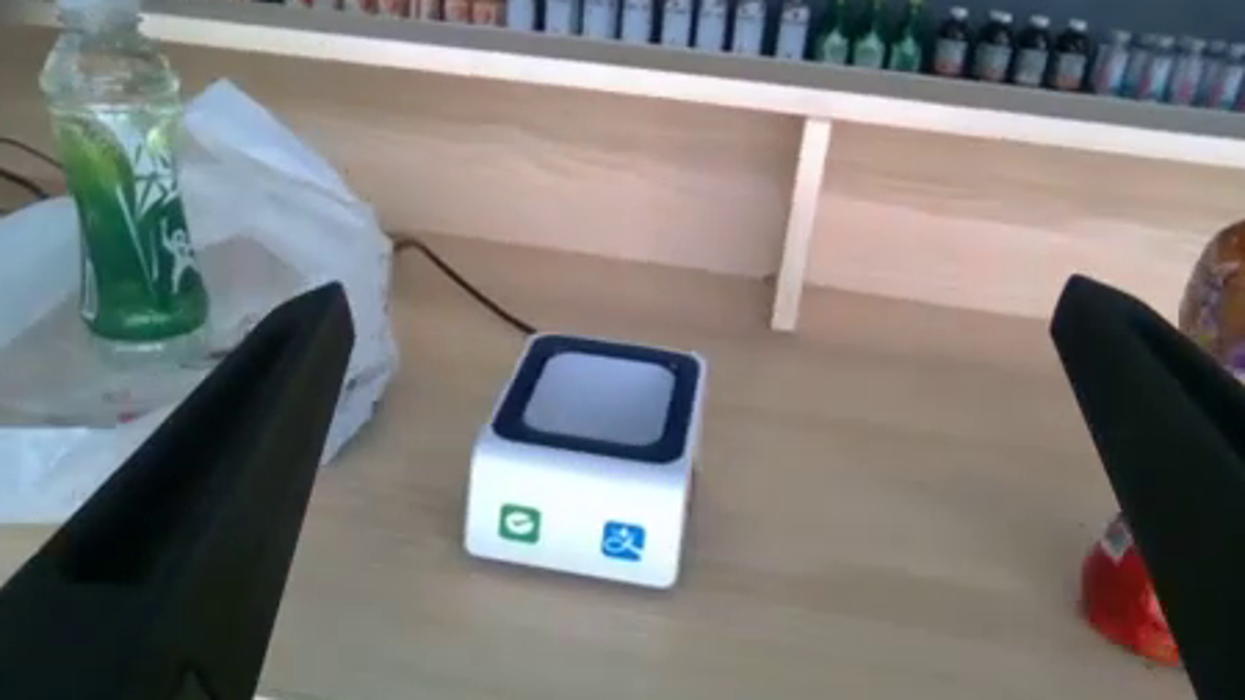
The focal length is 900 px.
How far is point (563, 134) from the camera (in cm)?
68.5
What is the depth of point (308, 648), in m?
0.33
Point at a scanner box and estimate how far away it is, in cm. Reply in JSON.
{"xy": [585, 460], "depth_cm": 34.8}
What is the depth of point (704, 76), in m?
0.59
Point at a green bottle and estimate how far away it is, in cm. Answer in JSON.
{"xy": [123, 195], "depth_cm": 45.8}
